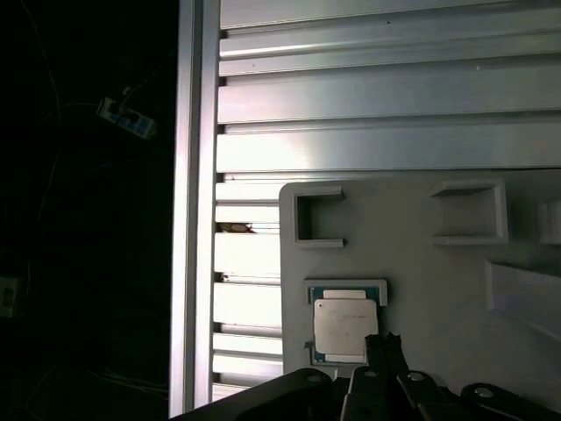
- Judging by depth only, is the spot at pixel (148,357) nearer to the viewer than the spot at pixel (195,379)? Reply YES or NO.
- NO.
- Which of the spot at pixel (456,232) and the spot at pixel (124,335) is the camera farther from?
- The spot at pixel (124,335).
- In this picture, how far from the camera is the spot at pixel (195,78)?
- 279 mm.
- the depth at the spot at pixel (137,227)?
- 1145 mm.
